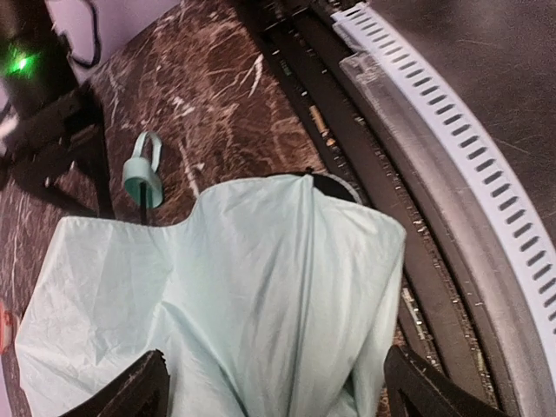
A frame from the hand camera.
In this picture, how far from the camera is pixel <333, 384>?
103 millimetres
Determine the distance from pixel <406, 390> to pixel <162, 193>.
263 millimetres
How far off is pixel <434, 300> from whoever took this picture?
171 millimetres
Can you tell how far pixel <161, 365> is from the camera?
87 millimetres
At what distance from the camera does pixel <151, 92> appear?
352 millimetres
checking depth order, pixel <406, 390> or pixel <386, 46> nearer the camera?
Pixel <406, 390>
